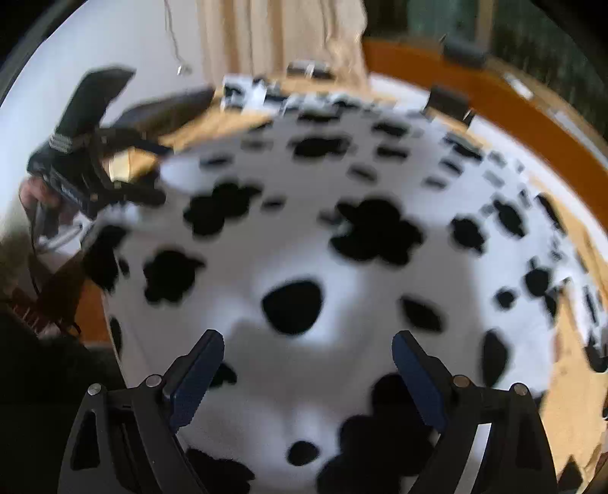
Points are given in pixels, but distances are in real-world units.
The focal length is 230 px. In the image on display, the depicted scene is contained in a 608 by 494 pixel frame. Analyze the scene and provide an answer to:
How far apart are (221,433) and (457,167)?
1.209ft

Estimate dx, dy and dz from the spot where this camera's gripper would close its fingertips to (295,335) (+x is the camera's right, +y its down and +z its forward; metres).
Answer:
(-0.006, 0.004, 0.002)

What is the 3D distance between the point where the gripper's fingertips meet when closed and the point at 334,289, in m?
0.033

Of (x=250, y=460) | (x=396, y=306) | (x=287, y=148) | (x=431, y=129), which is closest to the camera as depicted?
(x=250, y=460)

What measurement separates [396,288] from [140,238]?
21.6cm

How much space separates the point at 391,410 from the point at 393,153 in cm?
27.1

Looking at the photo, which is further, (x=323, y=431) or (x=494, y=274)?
(x=494, y=274)

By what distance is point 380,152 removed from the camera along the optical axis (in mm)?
251

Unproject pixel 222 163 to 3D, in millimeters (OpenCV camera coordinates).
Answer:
(-92, -114, 233)

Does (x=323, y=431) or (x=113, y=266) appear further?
(x=113, y=266)

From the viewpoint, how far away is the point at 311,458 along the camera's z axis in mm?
91

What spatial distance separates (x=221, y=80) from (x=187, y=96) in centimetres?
72.6

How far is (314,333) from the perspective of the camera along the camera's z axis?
13.2 cm

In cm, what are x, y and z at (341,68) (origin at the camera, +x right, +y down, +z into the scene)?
(10.6, -57.8, 50.2)

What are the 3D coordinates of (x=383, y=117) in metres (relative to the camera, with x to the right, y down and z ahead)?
(0.136, -0.256, 0.332)

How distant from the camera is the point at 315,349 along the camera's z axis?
126mm

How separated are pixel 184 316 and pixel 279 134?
0.819 feet

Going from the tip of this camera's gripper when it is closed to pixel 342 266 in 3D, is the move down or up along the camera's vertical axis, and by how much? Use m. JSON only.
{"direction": "up", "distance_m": 0.036}

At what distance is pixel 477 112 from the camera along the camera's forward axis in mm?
355

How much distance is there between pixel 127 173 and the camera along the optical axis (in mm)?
262

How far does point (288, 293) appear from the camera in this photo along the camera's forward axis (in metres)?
0.146

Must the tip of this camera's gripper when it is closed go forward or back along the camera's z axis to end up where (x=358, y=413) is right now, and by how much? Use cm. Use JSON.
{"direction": "back", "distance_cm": 2.5}

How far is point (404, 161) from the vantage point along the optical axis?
0.243 metres

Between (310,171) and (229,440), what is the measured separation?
231 millimetres

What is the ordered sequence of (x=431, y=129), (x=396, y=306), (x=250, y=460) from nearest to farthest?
(x=250, y=460), (x=396, y=306), (x=431, y=129)

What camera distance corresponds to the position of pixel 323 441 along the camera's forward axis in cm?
9.6
